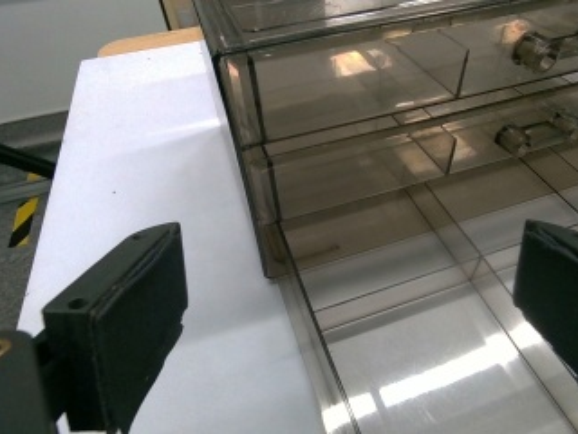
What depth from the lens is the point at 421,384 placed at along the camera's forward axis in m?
0.142

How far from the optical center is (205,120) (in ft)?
0.903

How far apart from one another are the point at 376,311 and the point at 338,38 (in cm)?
10.7

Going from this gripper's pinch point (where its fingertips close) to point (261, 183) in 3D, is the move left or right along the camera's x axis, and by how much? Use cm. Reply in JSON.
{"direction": "left", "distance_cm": 2.5}

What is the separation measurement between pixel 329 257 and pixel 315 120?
0.076 meters

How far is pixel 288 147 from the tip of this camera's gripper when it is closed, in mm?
40

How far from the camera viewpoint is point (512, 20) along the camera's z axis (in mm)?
125

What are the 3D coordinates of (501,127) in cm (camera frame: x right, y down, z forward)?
(8.4, -3.6, 15.1)

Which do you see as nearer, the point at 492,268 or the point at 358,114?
the point at 358,114

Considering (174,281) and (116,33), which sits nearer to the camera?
(174,281)

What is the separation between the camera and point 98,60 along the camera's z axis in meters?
0.352

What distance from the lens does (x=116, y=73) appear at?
13.16 inches

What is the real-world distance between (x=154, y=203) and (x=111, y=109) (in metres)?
0.117

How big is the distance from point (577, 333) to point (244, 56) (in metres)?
0.101

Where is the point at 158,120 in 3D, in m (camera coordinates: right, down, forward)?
(-0.092, -0.068, 0.280)

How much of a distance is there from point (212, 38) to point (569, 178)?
19.8cm

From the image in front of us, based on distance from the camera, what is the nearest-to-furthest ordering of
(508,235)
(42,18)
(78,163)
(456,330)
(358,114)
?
(358,114) < (456,330) < (508,235) < (78,163) < (42,18)

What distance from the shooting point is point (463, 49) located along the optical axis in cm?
12.7

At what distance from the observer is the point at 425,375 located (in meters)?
0.144

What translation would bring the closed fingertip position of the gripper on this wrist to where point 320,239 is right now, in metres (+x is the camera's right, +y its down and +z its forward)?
(0.001, 0.004, 0.079)

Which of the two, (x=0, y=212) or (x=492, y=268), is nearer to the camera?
(x=492, y=268)

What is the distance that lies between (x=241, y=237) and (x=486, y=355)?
121 mm

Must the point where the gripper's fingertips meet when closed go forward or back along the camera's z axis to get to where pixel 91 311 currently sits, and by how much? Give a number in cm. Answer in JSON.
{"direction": "back", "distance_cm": 5.1}

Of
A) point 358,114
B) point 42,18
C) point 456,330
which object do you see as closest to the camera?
point 358,114

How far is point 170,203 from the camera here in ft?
0.727

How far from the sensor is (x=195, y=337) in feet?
0.540

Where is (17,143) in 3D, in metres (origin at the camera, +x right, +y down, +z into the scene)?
(-0.822, -0.222, 1.219)
